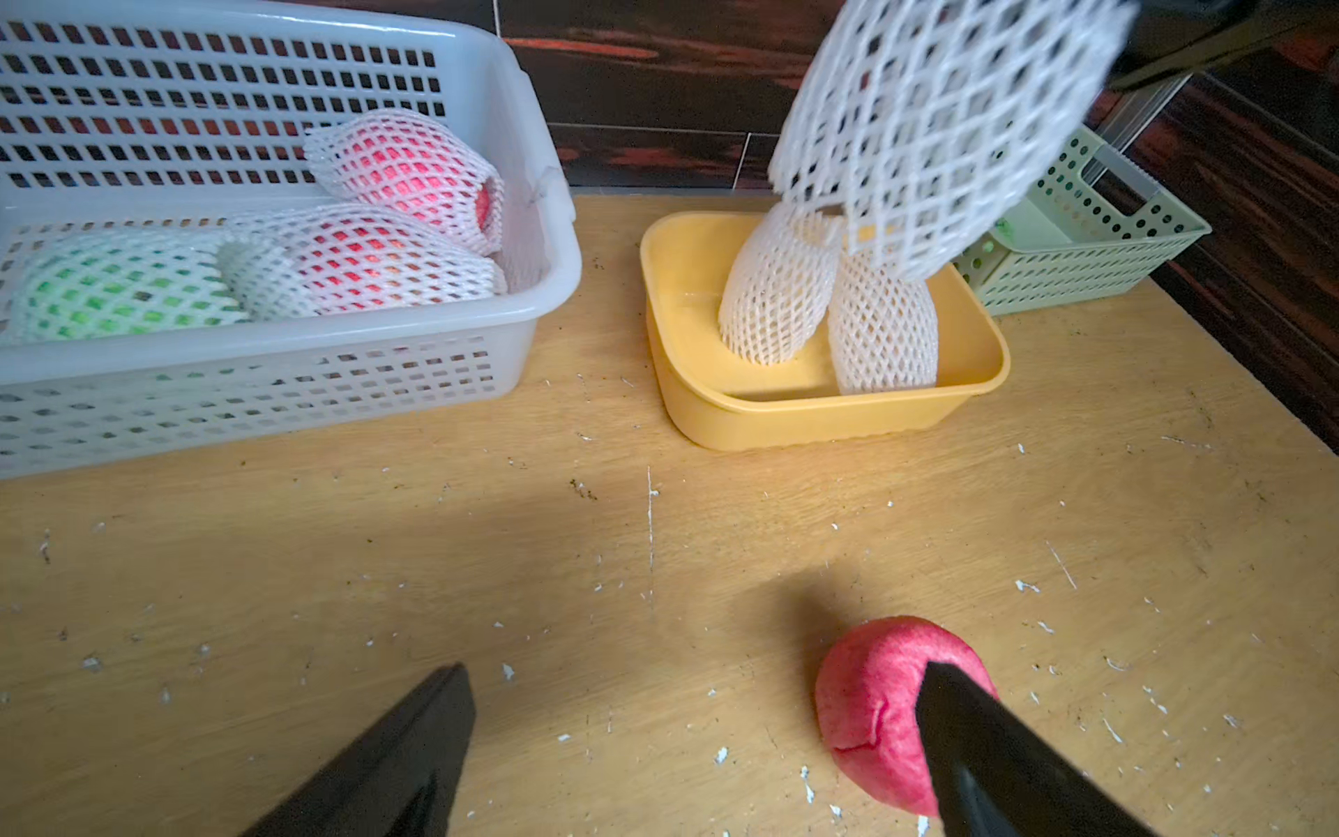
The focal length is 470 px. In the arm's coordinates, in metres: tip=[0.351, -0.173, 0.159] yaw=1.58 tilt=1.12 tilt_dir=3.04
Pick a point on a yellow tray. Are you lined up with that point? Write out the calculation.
Yellow tray: at (796, 423)
Where the gripper would land if lowered vertically: (615, 748)
Offset right in the image ~ 0.091 m
Offset up in the image ~ 0.151 m
Image right, in the arm's axes = (cos(yaw), sin(yaw)) = (cos(1.58), sin(1.58)) = (-0.009, 1.000)
Image up, in the arm's axes = (-sin(yaw), cos(yaw)) = (-1.000, -0.009)
Move = offset right * image right + offset up * image up = 0.091 * (-0.009, 1.000) + 0.151 * (-1.000, -0.009) = (-0.152, 0.090) m
New position = tip + move = (0.351, -0.173) + (-0.152, 0.090) = (0.199, -0.083) m
Length of the move = sqrt((-0.152)**2 + 0.090**2) = 0.177 m
Lined up (within 0.02 m)? 0.177 >= 0.02, so no
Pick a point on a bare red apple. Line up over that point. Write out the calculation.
Bare red apple: at (880, 713)
Where the gripper would land if lowered vertically: (615, 748)
Offset right in the image ~ 0.095 m
Offset up in the image ~ 0.008 m
Image right, in the arm's axes = (cos(yaw), sin(yaw)) = (cos(1.58), sin(1.58)) = (-0.009, 1.000)
Image up, in the arm's axes = (-sin(yaw), cos(yaw)) = (-1.000, -0.009)
Move = offset right * image right + offset up * image up = 0.095 * (-0.009, 1.000) + 0.008 * (-1.000, -0.009) = (-0.009, 0.095) m
New position = tip + move = (0.351, -0.173) + (-0.009, 0.095) = (0.342, -0.078) m
Length of the move = sqrt((-0.009)**2 + 0.095**2) = 0.095 m
Lined up before the move (within 0.02 m)? 0.095 >= 0.02, so no
